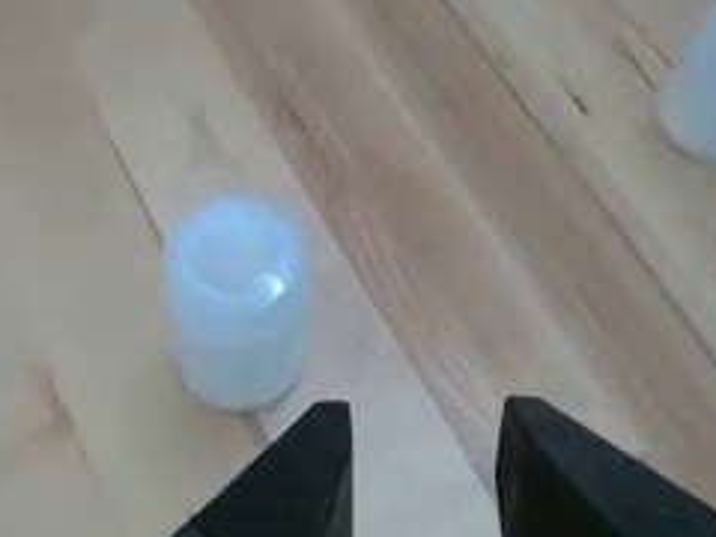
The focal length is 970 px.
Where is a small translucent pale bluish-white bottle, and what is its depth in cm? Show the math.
Position in the image: (237, 246)
Edges: (171, 307), (308, 297)
Apparent span = sqrt((308 - 171)^2 + (307 - 297)^2) = 137 px
True span ≈ 3.0 cm
Depth = focal length * true span / apparent span = 970 * 3.0 / 137 = 21.2 cm
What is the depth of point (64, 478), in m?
0.251
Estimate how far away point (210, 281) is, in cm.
20.9
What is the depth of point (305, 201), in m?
0.292
